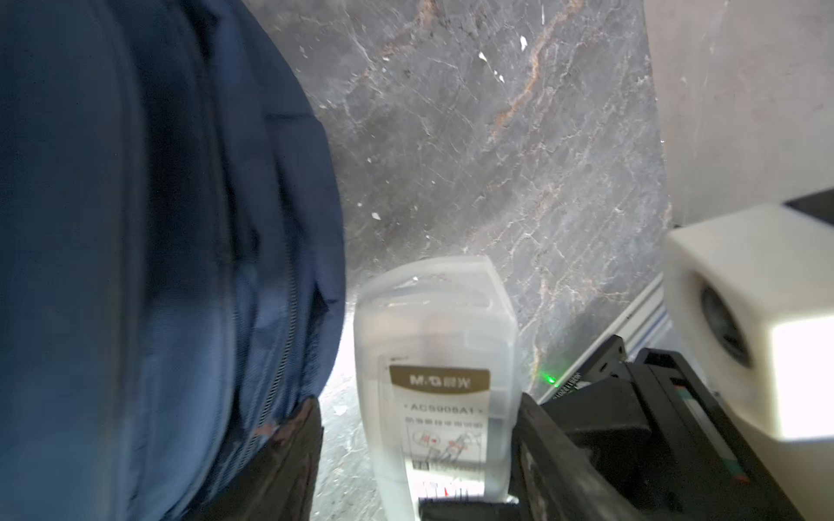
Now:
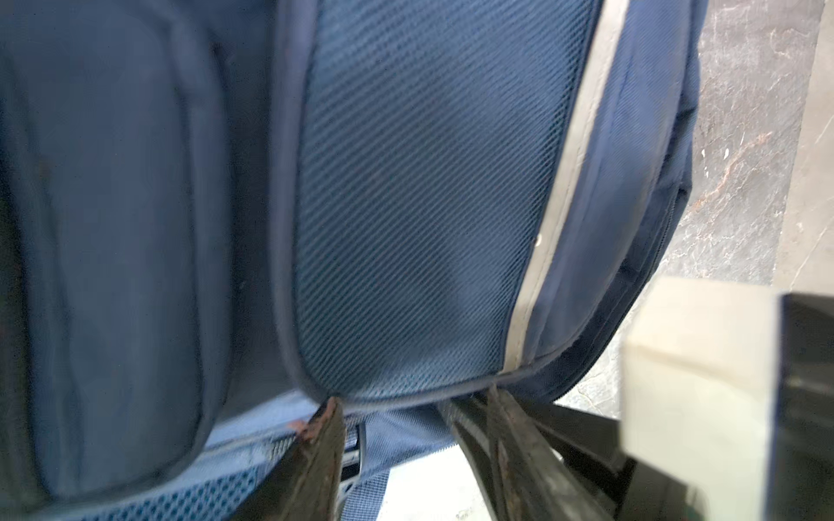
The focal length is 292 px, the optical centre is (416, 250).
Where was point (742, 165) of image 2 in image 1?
[557, 46]
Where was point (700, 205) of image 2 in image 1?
[512, 120]
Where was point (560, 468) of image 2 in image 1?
on the gripper
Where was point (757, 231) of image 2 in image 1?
[617, 111]
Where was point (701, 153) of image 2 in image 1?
[485, 60]
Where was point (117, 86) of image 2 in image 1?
out of view
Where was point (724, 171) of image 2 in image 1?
[536, 67]
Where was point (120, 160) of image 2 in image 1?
out of view
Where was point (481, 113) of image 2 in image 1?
out of view
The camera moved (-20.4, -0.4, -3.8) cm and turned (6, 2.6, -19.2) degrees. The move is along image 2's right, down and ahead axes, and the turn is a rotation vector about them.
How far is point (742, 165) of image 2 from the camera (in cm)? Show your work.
Match in image 1: (557, 46)
Lens distortion: small, but non-square pixels can throw off triangulation
Estimated depth ≈ 33.5 cm
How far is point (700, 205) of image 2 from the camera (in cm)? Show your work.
Match in image 1: (512, 120)
Lens distortion: small, but non-square pixels can throw off triangulation
Estimated depth ≈ 31.1 cm
